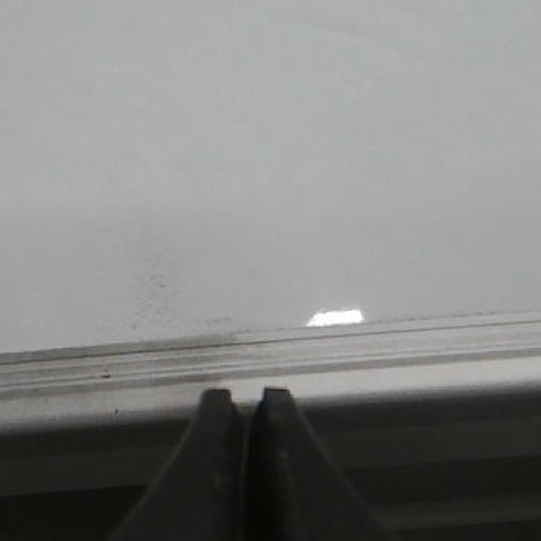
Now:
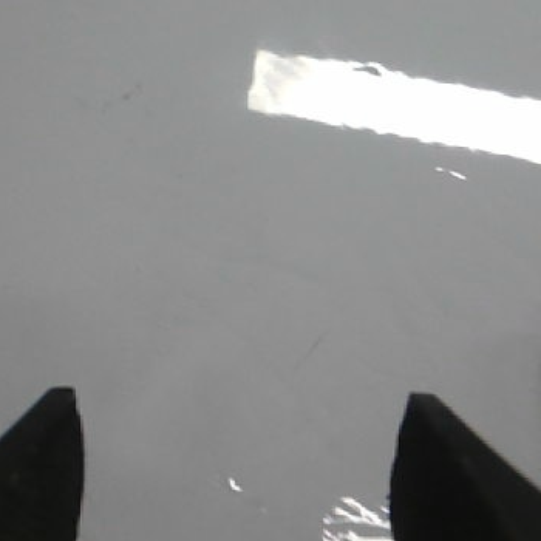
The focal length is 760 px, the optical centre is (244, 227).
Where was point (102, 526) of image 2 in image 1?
[181, 86]
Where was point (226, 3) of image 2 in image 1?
out of view
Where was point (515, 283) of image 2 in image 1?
out of view
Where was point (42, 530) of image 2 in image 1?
on the gripper
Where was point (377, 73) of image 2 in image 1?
out of view
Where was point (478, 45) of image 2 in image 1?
out of view
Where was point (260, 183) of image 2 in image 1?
out of view
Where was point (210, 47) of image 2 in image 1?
out of view
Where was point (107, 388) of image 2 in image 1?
out of view
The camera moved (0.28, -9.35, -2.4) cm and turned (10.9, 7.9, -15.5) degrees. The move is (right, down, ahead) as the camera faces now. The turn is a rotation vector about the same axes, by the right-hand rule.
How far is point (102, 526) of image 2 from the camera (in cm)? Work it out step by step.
Same point in image 1: (181, 86)
Lens distortion: small
With the camera's turn undone = (181, 86) rotated by (-10.9, -7.9, 15.5) degrees = (98, 204)
Disparity in y = 204 - 526 = -322 px
Pixels from centre = 204 - 227 = -23 px
Depth = (focal length * move down - pixels from centre * move ahead) / disparity = (760 * (-9.35) - (-23) * (-2.4)) / (-322) = (-7106 - 55.2) / (-322) = -7161.2 / (-322) = 22.2 cm
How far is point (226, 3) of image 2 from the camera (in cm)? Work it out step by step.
Same point in image 1: out of view, so can't triangulate
Estimated depth: about 27.3 cm
